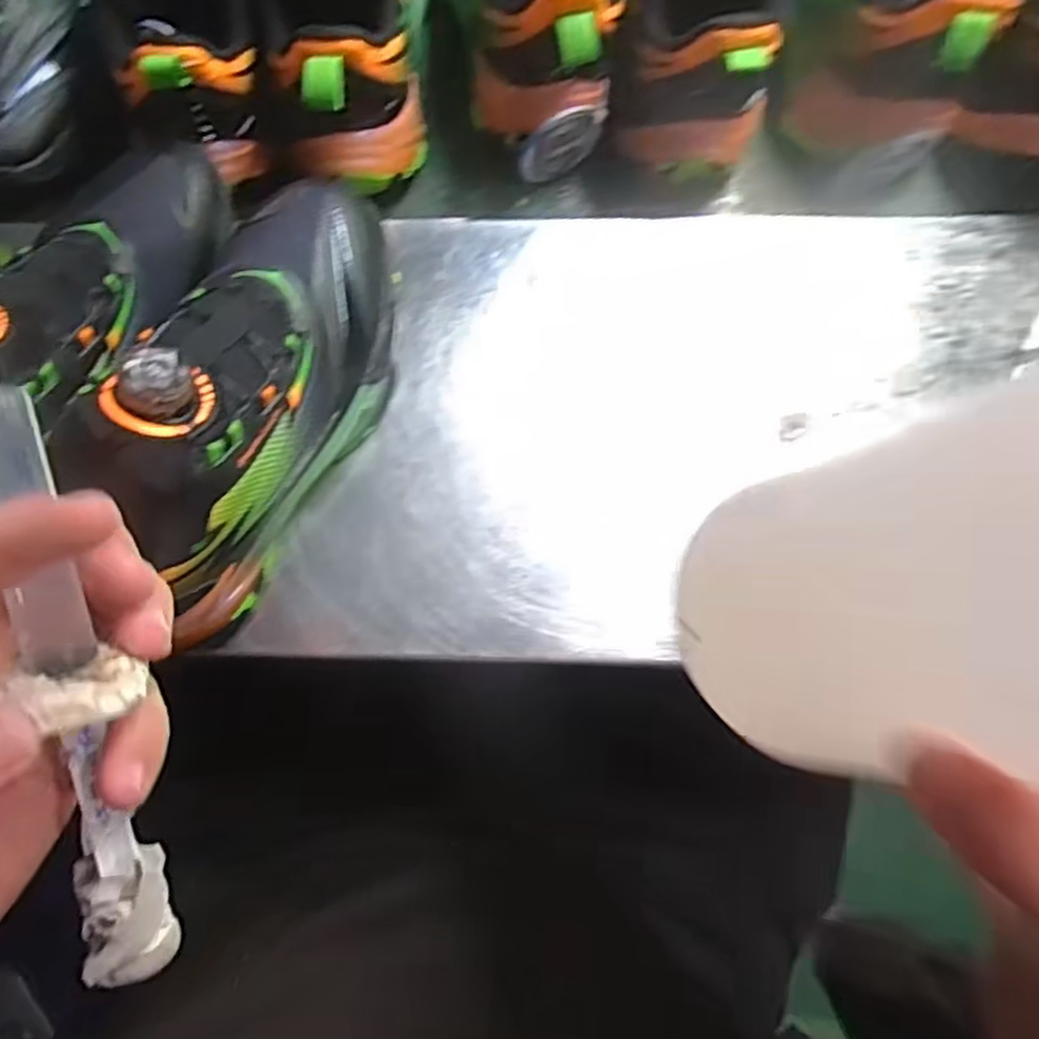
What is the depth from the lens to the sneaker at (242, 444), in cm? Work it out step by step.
Edge pixels: (349, 188), (59, 487)
Actual size across the line of sight ~ 18.5 cm
Size in pixels = sqrt((349 - 59)**2 + (487 - 188)**2) = 417 px
Focal length ~ 800 px
Depth = focal length * actual size / size in pixels = 800 * 18.5 / 417 = 35.5 cm
